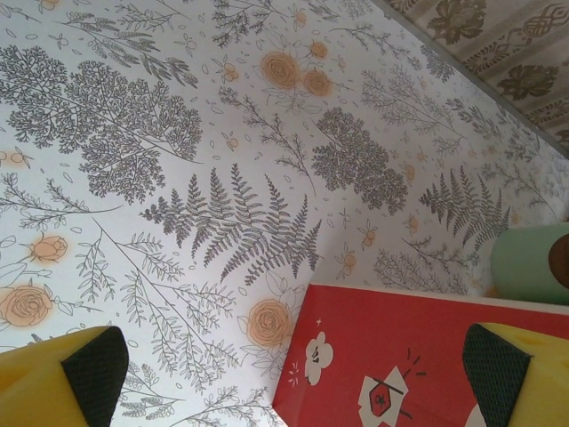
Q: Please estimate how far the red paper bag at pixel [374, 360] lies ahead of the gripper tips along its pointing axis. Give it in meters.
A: 0.074
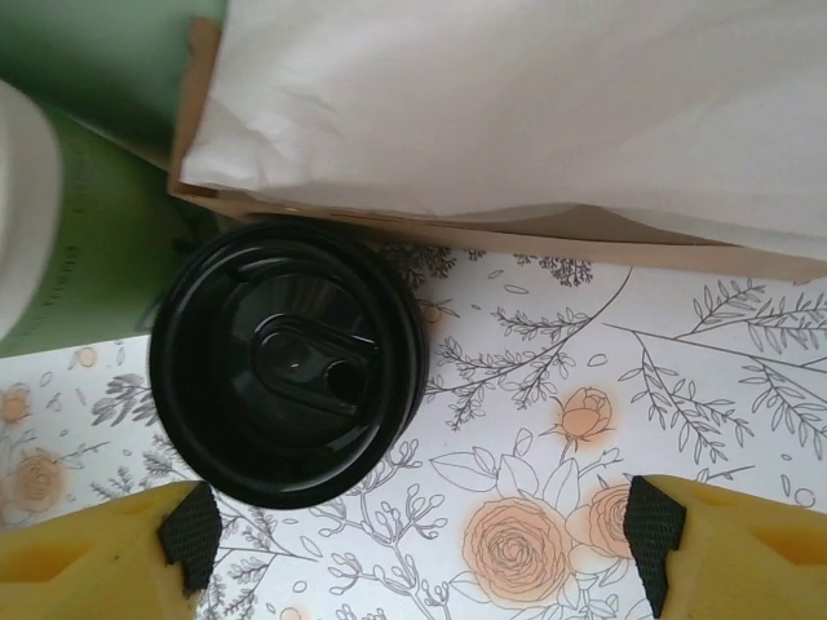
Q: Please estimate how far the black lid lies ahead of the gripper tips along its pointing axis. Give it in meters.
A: 0.092
